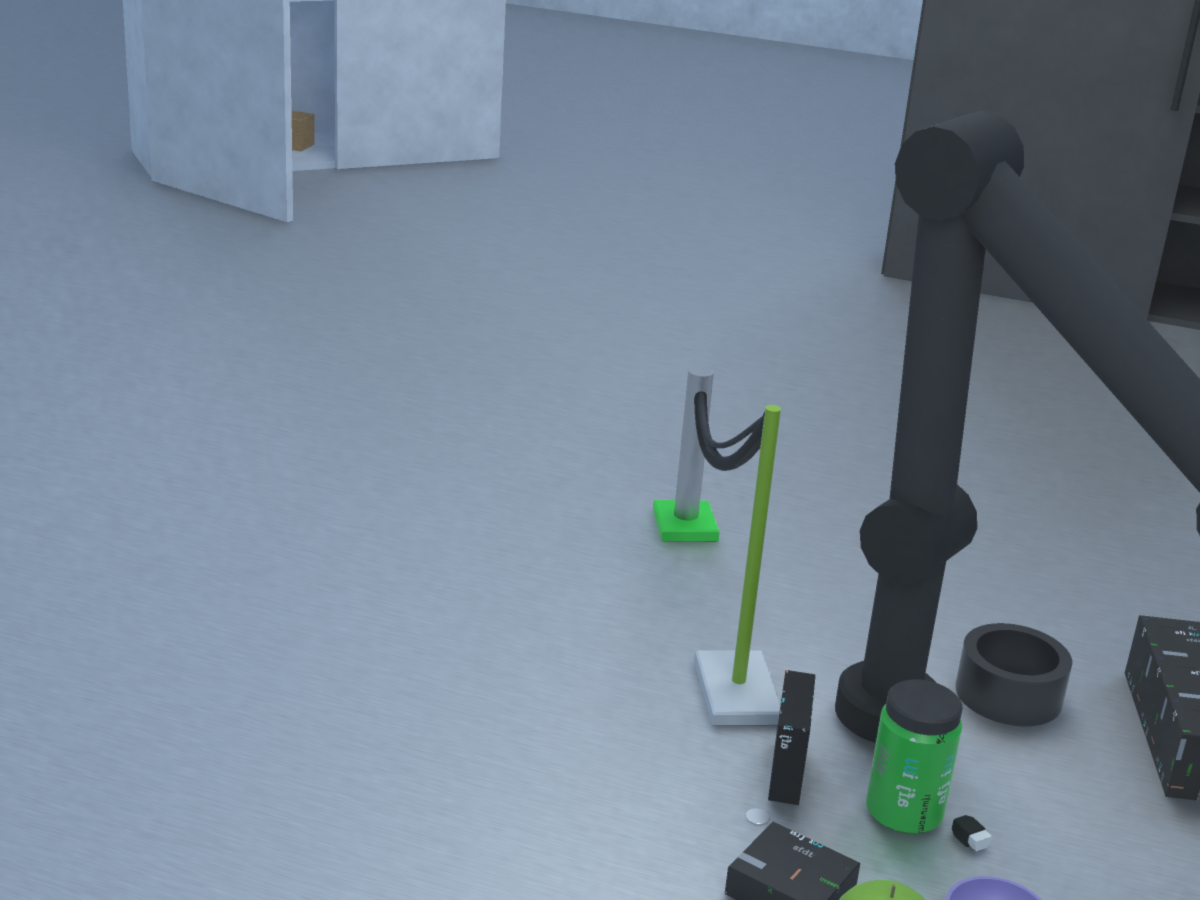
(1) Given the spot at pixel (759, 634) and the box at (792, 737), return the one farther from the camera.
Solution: the spot at pixel (759, 634)
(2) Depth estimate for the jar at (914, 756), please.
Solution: around 4.2 ft
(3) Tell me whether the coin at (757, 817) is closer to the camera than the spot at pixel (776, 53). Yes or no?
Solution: yes
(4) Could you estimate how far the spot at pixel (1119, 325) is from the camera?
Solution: around 3.9 ft
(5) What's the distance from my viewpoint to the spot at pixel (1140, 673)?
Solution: around 5.0 ft
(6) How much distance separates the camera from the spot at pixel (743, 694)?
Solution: around 4.8 ft
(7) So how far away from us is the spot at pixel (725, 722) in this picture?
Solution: around 4.8 ft
